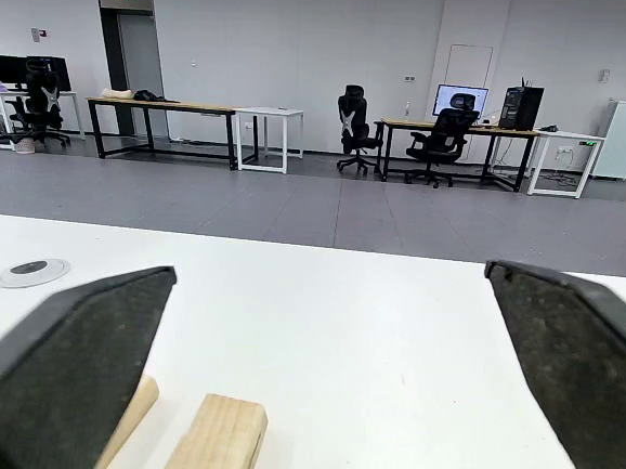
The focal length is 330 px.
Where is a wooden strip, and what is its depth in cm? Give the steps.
Position in the image: (224, 435)
Endpoints: (189, 431), (260, 446)
Span in the image = sqrt((260 - 189)^2 + (446 - 431)^2) = 73 px
Real span: about 3.8 cm
Distance from the camera = focal length * real span / span in the image = 330 * 3.8 / 73 = 17.2 cm
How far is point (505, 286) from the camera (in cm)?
8.7
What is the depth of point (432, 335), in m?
0.30
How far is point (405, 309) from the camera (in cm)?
33.0
